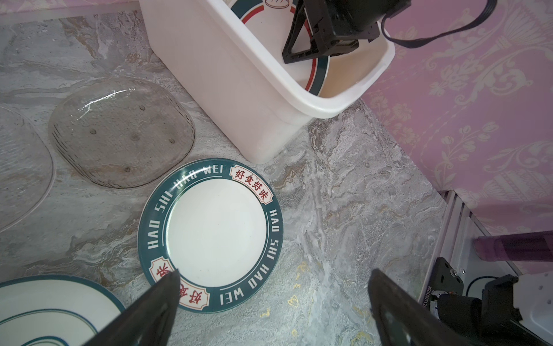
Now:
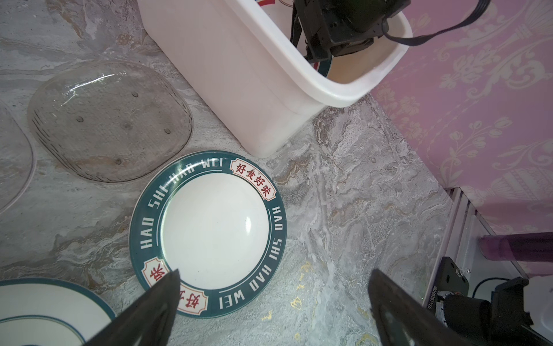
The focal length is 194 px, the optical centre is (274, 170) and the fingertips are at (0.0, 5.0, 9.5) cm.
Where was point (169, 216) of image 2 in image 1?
[174, 219]
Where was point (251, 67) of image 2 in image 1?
[246, 83]
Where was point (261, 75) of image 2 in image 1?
[255, 91]
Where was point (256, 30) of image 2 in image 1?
[249, 53]
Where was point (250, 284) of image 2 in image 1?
[249, 282]
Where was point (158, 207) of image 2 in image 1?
[163, 211]
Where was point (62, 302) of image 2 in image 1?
[78, 297]
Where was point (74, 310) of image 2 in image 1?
[88, 304]
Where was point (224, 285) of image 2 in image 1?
[224, 283]
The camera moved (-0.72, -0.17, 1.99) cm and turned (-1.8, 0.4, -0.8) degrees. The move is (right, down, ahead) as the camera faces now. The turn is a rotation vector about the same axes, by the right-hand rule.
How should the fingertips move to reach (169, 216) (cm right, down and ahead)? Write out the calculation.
Same point in image 1: (174, 219)
Lens distortion: small
Corrected for the turn = (174, 219) rotated by (1.8, -0.4, 0.8) degrees = (172, 211)
Shift in y = 211 − 216 = -5 px, too small to triangulate
Estimated depth ≈ 23.0 cm
Right of the camera ≈ -12.4 cm
Down from the camera ≈ 5.1 cm
From the fingertips = (right, down, depth) − fingertips = (-12.4, 5.1, 23.0) − (0.0, 5.0, 9.5) = (-12.4, 0.1, 13.5) cm
Is that point where the fingertips would close? no
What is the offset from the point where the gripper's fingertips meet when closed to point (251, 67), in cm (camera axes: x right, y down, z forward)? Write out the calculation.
Same point in image 1: (246, 83)
Lens distortion: small
Corrected for the turn = (246, 83) rotated by (1.8, -0.4, 0.8) degrees = (245, 75)
Shift in y = 75 − 67 = 8 px, too small to triangulate
Estimated depth ≈ 17.8 cm
Right of the camera ≈ -2.1 cm
Down from the camera ≈ -8.8 cm
From the fingertips = (right, down, depth) − fingertips = (-2.1, -8.8, 17.8) − (0.0, 5.0, 9.5) = (-2.1, -13.8, 8.3) cm
Is that point where the fingertips would close? no
